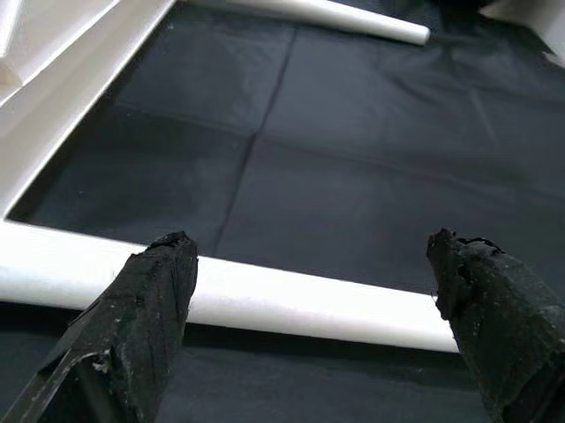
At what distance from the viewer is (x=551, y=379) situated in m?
0.061

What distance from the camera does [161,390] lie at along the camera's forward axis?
7.9 centimetres

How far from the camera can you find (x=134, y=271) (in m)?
0.075

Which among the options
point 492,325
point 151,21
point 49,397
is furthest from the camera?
point 151,21

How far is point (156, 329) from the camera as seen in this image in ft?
0.242

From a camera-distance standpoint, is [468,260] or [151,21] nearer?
[468,260]

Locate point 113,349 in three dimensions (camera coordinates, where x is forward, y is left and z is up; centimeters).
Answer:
(5.8, 2.8, -2.3)

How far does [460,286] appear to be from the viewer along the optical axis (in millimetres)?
83

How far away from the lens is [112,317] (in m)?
0.063

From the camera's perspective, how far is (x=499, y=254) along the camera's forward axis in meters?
0.080

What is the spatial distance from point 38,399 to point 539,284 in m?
0.089

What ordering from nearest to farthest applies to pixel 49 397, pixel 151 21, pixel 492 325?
pixel 49 397, pixel 492 325, pixel 151 21

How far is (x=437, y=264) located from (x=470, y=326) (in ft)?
0.061

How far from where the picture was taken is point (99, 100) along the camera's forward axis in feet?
0.932

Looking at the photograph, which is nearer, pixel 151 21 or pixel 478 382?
pixel 478 382

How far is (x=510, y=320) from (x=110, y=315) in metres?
0.075

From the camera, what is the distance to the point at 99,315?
2.51 inches

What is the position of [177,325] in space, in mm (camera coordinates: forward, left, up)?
(86, 26, -29)

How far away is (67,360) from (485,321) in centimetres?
8.0

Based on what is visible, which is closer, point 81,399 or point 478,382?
point 81,399

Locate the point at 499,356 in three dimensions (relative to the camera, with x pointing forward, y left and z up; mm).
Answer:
(72, -44, -30)
